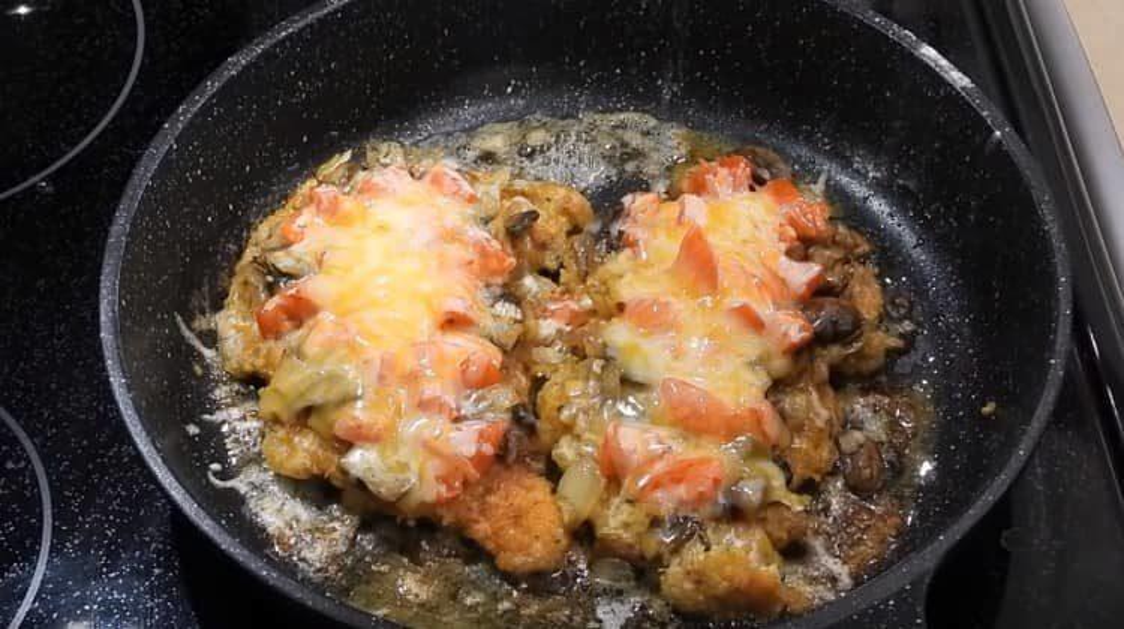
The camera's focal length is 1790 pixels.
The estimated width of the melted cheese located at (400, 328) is 0.057 metres.
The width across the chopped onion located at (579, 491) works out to 0.012 metres.
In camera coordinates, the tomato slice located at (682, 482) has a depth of 0.495 metres.
